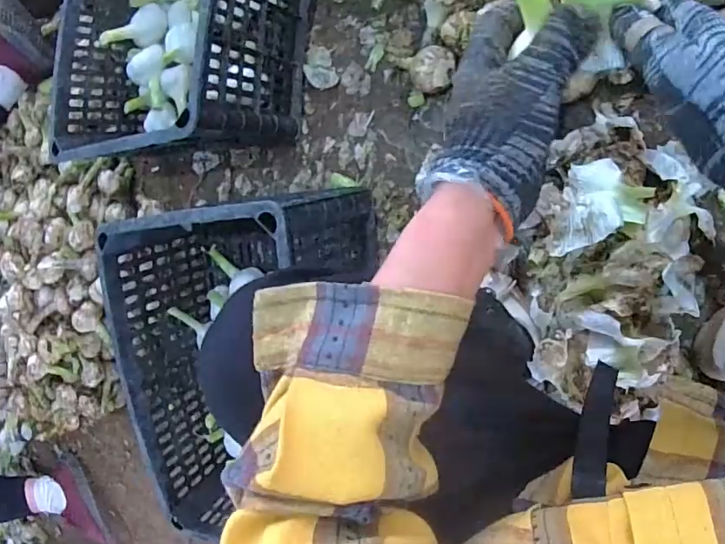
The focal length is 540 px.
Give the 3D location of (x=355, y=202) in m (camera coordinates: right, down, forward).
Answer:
(-0.010, -0.084, 0.652)

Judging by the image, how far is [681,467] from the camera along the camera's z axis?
0.950 feet

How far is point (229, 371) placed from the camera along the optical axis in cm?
32.1

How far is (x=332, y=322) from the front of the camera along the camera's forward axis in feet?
0.908

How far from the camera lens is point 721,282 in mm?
567

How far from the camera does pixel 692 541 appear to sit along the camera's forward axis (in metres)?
0.194

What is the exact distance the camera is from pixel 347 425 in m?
0.248

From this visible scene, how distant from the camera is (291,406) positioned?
0.249m

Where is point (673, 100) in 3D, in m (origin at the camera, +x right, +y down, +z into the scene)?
(0.139, -0.085, 0.210)

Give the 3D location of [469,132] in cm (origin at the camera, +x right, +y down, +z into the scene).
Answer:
(5.2, -7.3, 26.6)

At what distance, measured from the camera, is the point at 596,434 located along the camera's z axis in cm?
34.6

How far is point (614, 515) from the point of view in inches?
9.33

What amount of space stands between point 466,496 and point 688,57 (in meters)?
0.333
